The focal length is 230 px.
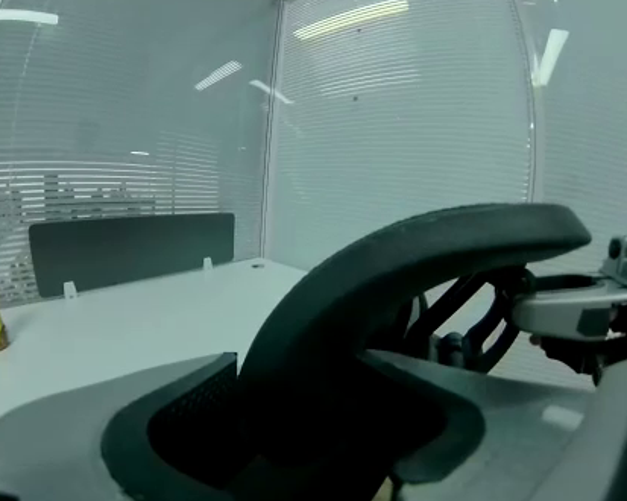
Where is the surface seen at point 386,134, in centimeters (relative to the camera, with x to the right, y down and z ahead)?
(29.8, -46.6, 84.3)

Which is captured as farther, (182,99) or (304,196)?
(304,196)

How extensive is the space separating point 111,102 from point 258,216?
2.828 ft

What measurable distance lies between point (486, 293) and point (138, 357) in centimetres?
107.0

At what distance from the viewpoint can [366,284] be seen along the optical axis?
74 mm

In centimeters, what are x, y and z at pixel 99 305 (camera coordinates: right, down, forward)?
(-66.0, 18.0, 53.6)

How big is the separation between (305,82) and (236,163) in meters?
0.548

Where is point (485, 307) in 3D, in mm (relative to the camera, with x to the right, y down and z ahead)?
(632, 212, 732)

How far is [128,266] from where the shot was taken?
2.247 feet

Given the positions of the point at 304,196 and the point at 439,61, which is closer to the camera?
the point at 439,61

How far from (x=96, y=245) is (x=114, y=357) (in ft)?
1.419

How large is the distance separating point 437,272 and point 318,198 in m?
1.016

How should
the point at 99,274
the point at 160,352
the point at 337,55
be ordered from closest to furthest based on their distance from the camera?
1. the point at 160,352
2. the point at 99,274
3. the point at 337,55

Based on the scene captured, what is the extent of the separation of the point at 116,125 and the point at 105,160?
13.1 centimetres

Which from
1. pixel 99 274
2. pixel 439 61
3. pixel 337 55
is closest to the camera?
pixel 99 274

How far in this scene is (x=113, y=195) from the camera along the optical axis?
61.5 centimetres

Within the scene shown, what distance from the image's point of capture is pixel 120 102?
55.4 cm

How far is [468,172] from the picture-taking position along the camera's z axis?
0.711 m

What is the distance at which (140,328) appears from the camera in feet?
1.629

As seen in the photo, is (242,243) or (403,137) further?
(242,243)

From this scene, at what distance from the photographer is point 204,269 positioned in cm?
96.2

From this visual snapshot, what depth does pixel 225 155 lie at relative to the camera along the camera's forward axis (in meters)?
0.977

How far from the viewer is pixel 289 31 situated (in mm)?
999
